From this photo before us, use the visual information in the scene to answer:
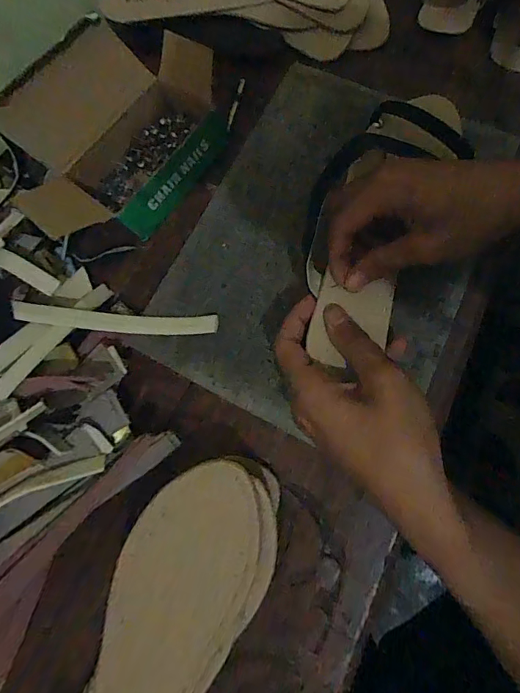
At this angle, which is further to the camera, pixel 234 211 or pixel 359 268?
pixel 234 211

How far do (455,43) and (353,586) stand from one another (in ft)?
1.470

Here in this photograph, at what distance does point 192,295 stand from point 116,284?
0.074m

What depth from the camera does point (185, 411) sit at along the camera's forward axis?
1.146 feet

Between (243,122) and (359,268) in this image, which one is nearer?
(359,268)

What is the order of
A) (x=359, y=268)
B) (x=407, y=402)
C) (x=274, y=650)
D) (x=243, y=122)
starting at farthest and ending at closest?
(x=243, y=122), (x=274, y=650), (x=359, y=268), (x=407, y=402)

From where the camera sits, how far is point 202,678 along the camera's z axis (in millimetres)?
316

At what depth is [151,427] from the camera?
34.3 cm

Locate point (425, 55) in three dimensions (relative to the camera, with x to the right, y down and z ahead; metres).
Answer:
(0.157, -0.279, 0.341)

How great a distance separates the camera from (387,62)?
351 millimetres

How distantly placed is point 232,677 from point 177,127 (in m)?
0.391

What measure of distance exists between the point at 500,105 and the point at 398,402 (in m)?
0.307

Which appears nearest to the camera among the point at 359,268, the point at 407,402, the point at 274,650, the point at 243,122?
the point at 407,402

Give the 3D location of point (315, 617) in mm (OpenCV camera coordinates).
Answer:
(37, 158, 322)

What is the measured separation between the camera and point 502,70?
1.086 feet

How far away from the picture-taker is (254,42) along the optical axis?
36.5 centimetres

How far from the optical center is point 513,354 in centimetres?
40.2

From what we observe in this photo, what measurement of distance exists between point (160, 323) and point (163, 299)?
1.9cm

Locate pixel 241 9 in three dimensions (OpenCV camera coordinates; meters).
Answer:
(-0.023, -0.333, 0.358)

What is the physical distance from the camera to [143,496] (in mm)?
341

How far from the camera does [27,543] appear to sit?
32.6cm

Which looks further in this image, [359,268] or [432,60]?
[432,60]

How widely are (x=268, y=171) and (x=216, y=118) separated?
7.8 cm
